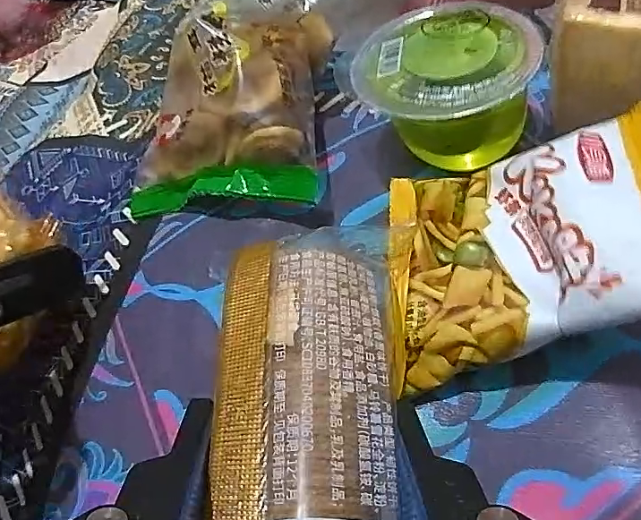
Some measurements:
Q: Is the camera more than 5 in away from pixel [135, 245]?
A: Yes
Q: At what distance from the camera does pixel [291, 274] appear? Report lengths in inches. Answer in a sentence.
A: Looking through the camera, pixel [291, 274] is about 4.6 in away.
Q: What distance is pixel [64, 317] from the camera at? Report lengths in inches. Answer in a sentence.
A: The range from the camera to pixel [64, 317] is 7.4 in.
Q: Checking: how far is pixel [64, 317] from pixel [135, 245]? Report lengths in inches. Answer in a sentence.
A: The segment joining pixel [64, 317] and pixel [135, 245] has a length of 1.5 in.
